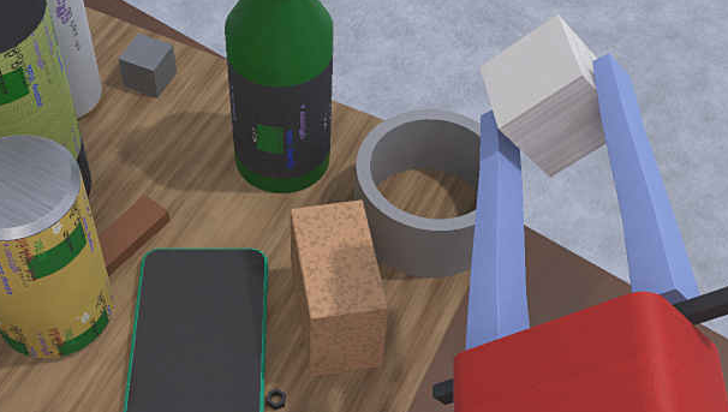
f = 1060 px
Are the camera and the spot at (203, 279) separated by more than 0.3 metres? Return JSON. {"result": true}
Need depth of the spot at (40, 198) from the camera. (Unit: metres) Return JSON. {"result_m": 0.508}
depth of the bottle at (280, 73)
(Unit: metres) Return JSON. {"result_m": 0.585}
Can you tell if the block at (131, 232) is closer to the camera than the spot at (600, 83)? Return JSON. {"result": false}
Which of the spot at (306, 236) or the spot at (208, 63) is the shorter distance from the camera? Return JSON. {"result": "spot at (306, 236)"}
